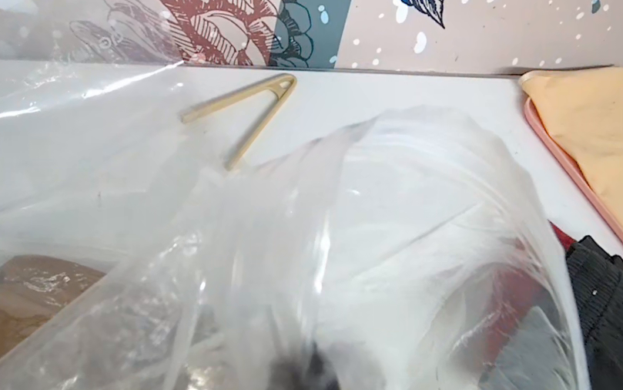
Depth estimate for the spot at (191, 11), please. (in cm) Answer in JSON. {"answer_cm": 53.5}
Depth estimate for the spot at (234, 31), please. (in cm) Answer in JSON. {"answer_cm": 56.9}
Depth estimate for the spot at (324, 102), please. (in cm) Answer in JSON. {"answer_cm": 57.9}
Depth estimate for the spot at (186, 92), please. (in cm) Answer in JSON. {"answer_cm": 53.0}
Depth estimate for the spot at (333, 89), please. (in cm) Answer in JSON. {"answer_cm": 59.4}
